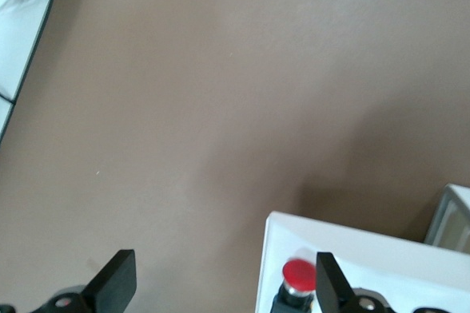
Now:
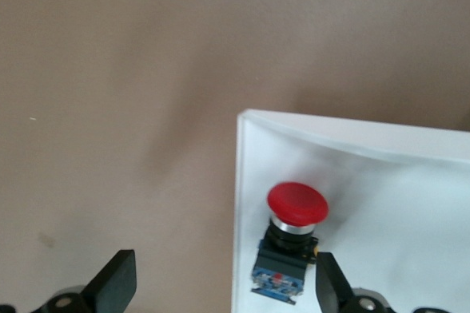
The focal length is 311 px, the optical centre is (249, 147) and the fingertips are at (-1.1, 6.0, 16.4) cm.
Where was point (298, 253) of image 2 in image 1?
[300, 307]
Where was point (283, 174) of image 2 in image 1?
[292, 253]
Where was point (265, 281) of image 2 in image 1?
out of view
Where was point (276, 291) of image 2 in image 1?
out of view
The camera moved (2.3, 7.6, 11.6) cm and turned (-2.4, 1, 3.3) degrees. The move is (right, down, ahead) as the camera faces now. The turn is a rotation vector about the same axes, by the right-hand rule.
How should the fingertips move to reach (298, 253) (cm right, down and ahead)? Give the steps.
Match in image 1: (300, 307)
Lens distortion: small
Corrected for the turn = (300, 307) rotated by (2.4, -1, -3.3) degrees = (302, 287)
Shift in y = 287 - 253 = 34 px
Pixels from centre = 287 - 147 = 140 px
Depth = (focal length * move down - pixels from centre * move ahead) / shift = (311 * 7.6 - 140 * 11.6) / 34 = (2363.6 - 1624) / 34 = 739.6 / 34 = 21.8 cm
Right of the camera = (x - centre x) * depth / focal length = (298 - 249) * 21.8 / 311 = 3.4 cm
Down from the camera = (y - centre y) * depth / focal length = (253 - 147) * 21.8 / 311 = 7.4 cm
Offset = (right, down, depth) - fingertips = (3.4, 7.4, 21.8) - (-1.1, 6.0, 16.4) = (4.5, 1.4, 5.4) cm
Between the fingers? no
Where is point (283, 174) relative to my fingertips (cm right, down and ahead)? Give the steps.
Match in image 1: (292, 253)
Lens distortion: small
Corrected for the turn = (292, 253) rotated by (2.4, -1, -3.3) degrees = (292, 236)
Shift in y = 236 - 174 = 62 px
Pixels from centre = 236 - 147 = 89 px
Depth = (focal length * move down - pixels from centre * move ahead) / shift = (311 * 7.6 - 89 * 11.6) / 62 = (2363.6 - 1032.4) / 62 = 1331.2 / 62 = 21.5 cm
Right of the camera = (x - centre x) * depth / focal length = (283 - 249) * 21.5 / 311 = 2.4 cm
Down from the camera = (y - centre y) * depth / focal length = (174 - 147) * 21.5 / 311 = 1.9 cm
Offset = (right, down, depth) - fingertips = (2.4, 1.9, 21.5) - (-1.1, 6.0, 16.4) = (3.5, -4.1, 5.1) cm
Between the fingers? no
